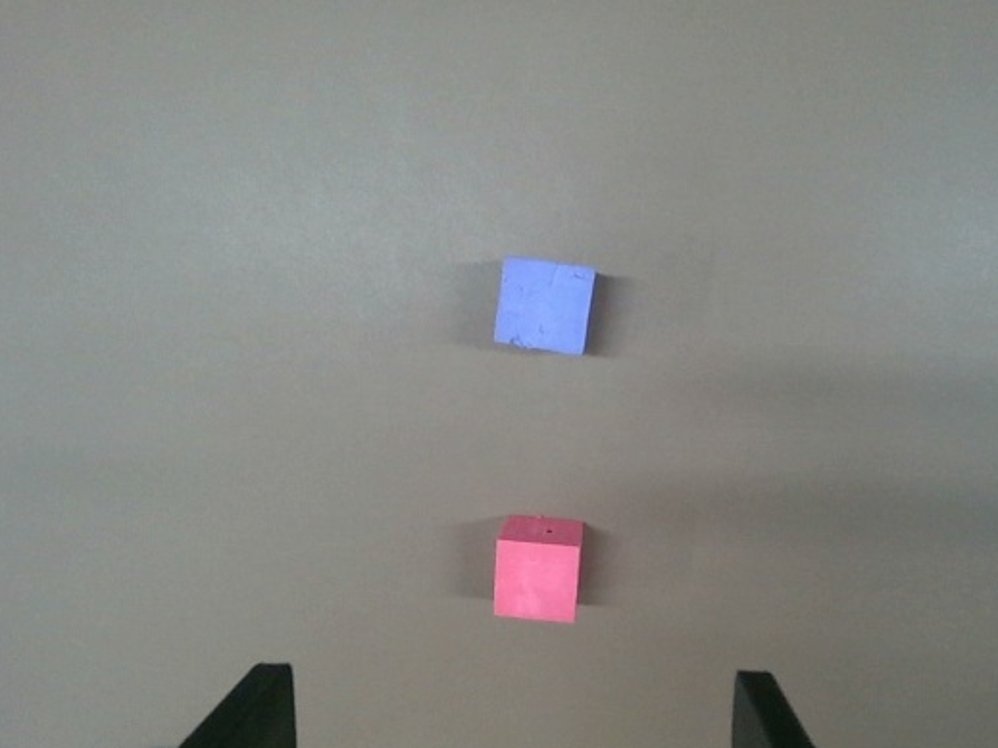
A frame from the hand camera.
Input: A horizontal line sweeps up the photo from the bottom edge. Which of the red-pink cube at (539, 570) or the purple-blue cube at (547, 306) does it touch first?
Output: The red-pink cube
Input: With a gradient filter shading the upper part of the frame, which of the purple-blue cube at (547, 306) or the red-pink cube at (539, 570) receives heavier shading?
Output: The purple-blue cube
